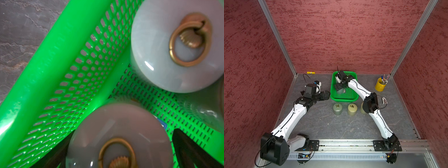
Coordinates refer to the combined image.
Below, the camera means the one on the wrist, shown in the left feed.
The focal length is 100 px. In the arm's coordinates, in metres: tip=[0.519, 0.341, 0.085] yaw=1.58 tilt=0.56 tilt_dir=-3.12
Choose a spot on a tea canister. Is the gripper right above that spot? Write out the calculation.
Tea canister: at (118, 130)
Spot straight below the gripper: (125, 135)
Offset right in the picture: about -0.005 m
Offset up in the picture: about 0.016 m
Picture right, in the arm's axes = (cos(yaw), sin(yaw)) = (cos(1.58), sin(1.58)) = (-0.009, 1.000)
Picture up, in the arm's axes = (-sin(yaw), cos(yaw)) = (-1.000, -0.009)
Move = offset right * picture right + offset up * picture up = -0.005 * (-0.009, 1.000) + 0.016 * (-1.000, -0.009) = (-0.016, -0.005) m
Goal = tip + move = (0.519, 0.341) + (-0.016, -0.005) = (0.503, 0.336) m
Length of the move = sqrt((-0.016)^2 + (-0.005)^2) = 0.017 m
Lined up (within 0.02 m)? 0.017 < 0.02, so yes
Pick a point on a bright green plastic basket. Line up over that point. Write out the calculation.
Bright green plastic basket: at (38, 73)
Spot straight below the gripper: (125, 135)
Offset right in the picture: about -0.060 m
Offset up in the picture: about 0.051 m
Picture right, in the arm's axes = (cos(yaw), sin(yaw)) = (cos(1.58), sin(1.58)) = (-0.009, 1.000)
Picture up, in the arm's axes = (-sin(yaw), cos(yaw)) = (-1.000, -0.009)
Move = offset right * picture right + offset up * picture up = -0.060 * (-0.009, 1.000) + 0.051 * (-1.000, -0.009) = (-0.050, -0.060) m
Goal = tip + move = (0.519, 0.341) + (-0.050, -0.060) = (0.469, 0.281) m
Length of the move = sqrt((-0.050)^2 + (-0.060)^2) = 0.078 m
Lined up already (within 0.02 m)? 0.078 >= 0.02, so no
